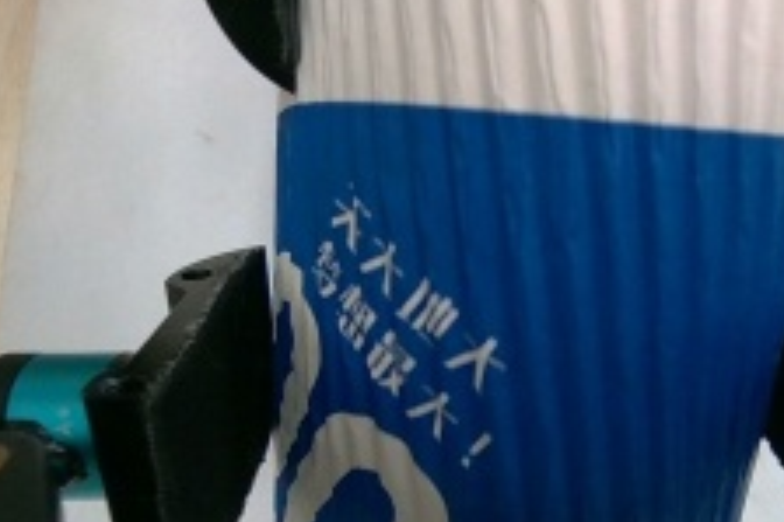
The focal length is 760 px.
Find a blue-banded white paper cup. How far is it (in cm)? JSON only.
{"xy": [561, 117], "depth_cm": 6.4}
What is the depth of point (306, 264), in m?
0.080
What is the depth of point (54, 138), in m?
0.195
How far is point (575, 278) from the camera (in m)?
0.069
